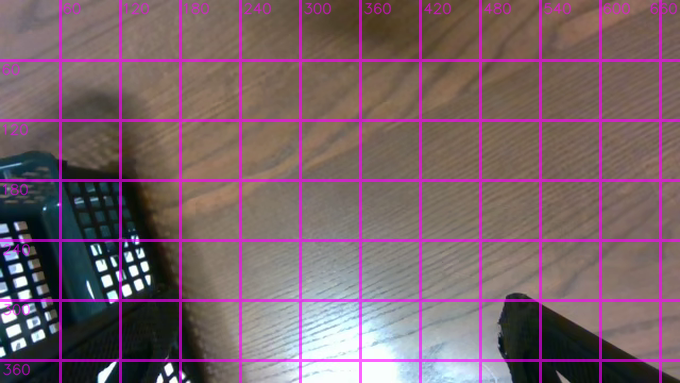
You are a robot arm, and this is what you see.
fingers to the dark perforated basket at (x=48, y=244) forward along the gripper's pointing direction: 19.5 centimetres
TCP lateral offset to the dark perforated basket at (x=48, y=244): left by 27.1 centimetres
